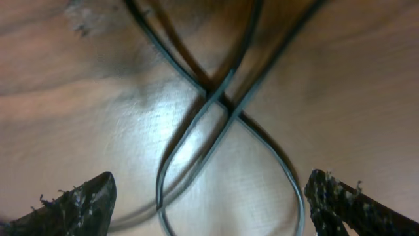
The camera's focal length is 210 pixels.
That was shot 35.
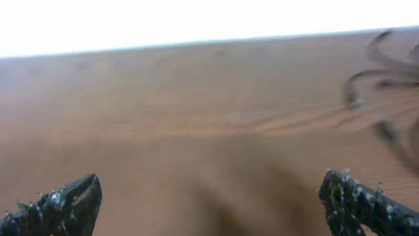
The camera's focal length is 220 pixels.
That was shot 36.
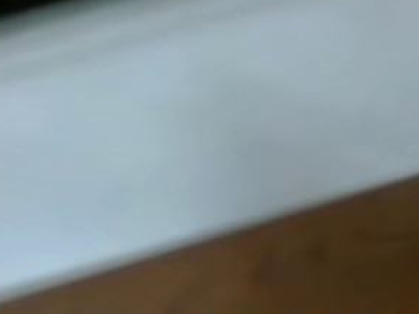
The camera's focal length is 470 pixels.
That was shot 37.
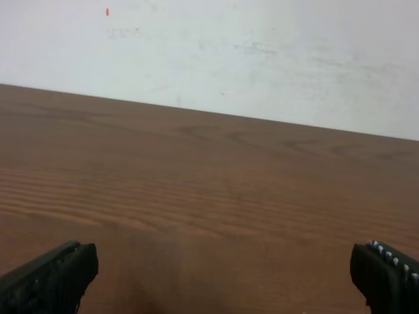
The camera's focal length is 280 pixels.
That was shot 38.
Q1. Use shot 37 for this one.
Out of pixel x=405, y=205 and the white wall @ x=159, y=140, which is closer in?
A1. The white wall @ x=159, y=140 is in front.

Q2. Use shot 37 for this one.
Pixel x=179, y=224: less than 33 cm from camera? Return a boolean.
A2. false

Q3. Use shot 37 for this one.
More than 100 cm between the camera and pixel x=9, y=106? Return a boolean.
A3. false

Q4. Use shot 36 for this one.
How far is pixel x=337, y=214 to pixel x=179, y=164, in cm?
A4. The distance is about 21.2 cm.

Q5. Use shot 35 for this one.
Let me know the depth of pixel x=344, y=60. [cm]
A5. The camera is 11.2 cm from pixel x=344, y=60.

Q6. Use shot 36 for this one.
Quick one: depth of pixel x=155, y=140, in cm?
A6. I'd estimate 31.0 cm.

